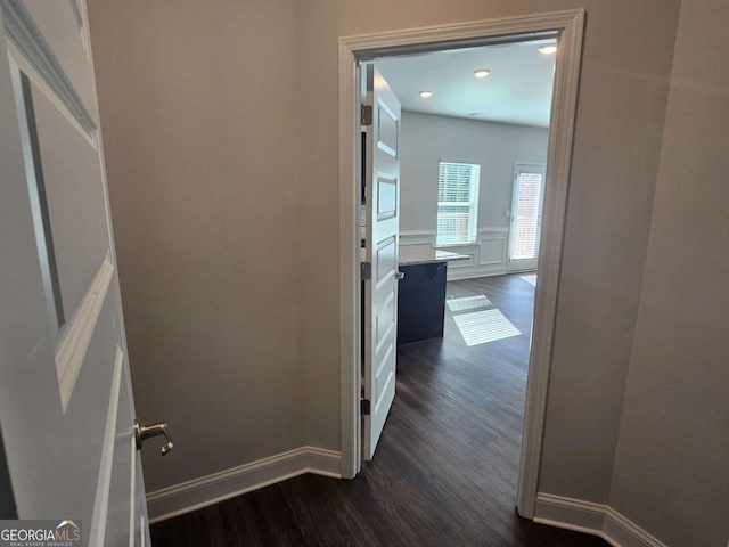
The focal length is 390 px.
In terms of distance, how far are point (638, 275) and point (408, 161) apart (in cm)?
491

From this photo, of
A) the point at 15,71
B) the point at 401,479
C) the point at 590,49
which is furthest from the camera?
the point at 401,479

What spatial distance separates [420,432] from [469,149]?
17.7 feet

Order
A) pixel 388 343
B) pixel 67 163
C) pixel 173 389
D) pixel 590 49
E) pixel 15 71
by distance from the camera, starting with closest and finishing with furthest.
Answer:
pixel 15 71 < pixel 67 163 < pixel 590 49 < pixel 173 389 < pixel 388 343

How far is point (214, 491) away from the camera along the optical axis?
1.87m

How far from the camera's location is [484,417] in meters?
2.65

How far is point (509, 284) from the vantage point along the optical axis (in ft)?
22.0

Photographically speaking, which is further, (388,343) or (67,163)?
(388,343)

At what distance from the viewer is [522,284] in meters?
6.70

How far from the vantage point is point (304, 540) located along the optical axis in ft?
5.52

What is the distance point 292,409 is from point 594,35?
6.83ft

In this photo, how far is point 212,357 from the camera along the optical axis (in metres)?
1.77

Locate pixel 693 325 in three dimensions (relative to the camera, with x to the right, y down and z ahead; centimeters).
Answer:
(116, 18, 136)

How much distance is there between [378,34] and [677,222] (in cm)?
135

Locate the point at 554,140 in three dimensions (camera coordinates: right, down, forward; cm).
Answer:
(75, -52, 152)

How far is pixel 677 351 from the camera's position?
1.41 m

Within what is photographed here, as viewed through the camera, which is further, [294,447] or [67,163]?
[294,447]

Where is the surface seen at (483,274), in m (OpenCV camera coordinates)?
(2.24, 0.01, 7.25)

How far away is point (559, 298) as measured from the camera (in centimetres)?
160

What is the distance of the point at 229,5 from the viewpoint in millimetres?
1570

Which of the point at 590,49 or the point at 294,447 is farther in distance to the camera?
the point at 294,447

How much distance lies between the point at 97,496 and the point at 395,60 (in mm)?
3670

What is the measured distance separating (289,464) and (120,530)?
5.71 ft
